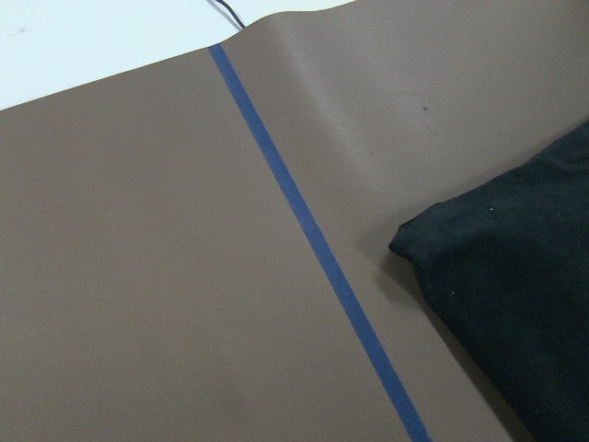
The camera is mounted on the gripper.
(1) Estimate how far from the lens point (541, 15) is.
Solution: Roughly 36.1 cm from the viewpoint.
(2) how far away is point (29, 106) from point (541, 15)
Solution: Roughly 41.0 cm.
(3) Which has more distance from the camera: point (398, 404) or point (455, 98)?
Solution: Point (455, 98) is the farther one.
